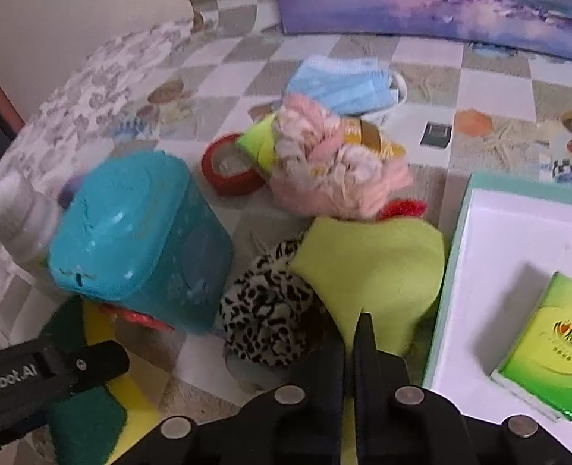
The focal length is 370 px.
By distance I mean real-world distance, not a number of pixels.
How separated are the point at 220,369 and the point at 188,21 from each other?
0.549 m

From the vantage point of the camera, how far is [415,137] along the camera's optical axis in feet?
0.822

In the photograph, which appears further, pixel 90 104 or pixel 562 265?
pixel 90 104

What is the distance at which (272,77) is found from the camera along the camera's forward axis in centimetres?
34.4

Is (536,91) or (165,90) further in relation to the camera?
(165,90)

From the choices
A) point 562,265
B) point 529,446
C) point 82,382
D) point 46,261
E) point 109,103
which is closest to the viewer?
point 529,446

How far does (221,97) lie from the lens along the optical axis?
0.350 metres

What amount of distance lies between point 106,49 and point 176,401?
0.664 metres

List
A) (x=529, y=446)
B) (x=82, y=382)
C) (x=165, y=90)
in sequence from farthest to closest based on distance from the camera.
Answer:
(x=165, y=90) > (x=82, y=382) > (x=529, y=446)

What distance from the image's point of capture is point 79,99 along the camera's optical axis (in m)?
0.490

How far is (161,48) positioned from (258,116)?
299 mm

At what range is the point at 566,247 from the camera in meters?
0.170

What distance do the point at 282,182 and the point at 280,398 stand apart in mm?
143

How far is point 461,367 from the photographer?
6.32 inches

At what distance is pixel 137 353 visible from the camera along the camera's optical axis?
8.89 inches

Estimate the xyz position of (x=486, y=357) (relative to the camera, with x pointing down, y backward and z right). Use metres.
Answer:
(0.065, -0.158, 0.100)

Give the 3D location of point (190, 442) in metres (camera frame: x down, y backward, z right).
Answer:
(0.042, -0.064, -0.021)

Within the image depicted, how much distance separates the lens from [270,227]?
0.247m

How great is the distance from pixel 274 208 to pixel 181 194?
9.6 centimetres

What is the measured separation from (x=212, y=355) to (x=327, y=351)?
0.134m

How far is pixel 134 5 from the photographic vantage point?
0.559m

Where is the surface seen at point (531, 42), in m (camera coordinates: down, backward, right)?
(-0.190, -0.263, 0.233)

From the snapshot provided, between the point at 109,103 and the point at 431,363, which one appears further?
the point at 109,103
